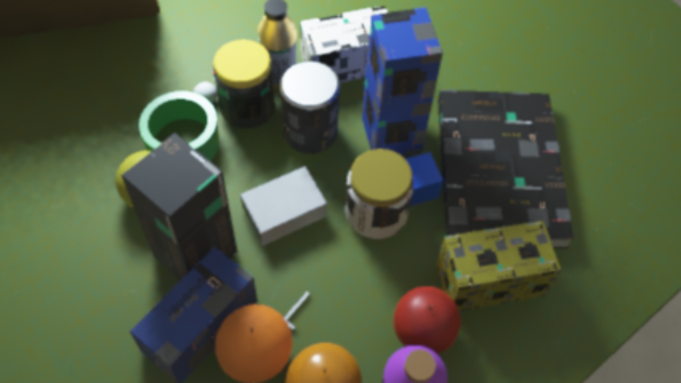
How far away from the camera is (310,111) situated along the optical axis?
94.5cm

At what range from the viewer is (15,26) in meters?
1.083

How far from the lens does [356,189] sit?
0.900 metres

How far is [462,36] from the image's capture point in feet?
3.762

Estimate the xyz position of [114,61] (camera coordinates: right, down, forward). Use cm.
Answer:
(-31.8, -18.6, 110.3)

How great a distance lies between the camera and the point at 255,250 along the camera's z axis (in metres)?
0.962

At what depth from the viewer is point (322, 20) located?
1057mm

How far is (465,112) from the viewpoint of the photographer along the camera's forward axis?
41.04 inches

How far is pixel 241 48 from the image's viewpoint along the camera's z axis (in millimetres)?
987

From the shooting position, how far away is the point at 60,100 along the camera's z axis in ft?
3.500

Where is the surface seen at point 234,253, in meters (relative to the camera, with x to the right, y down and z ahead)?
(-0.127, 0.074, 0.955)

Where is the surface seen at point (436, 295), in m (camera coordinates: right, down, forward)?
(0.109, 0.115, 0.865)
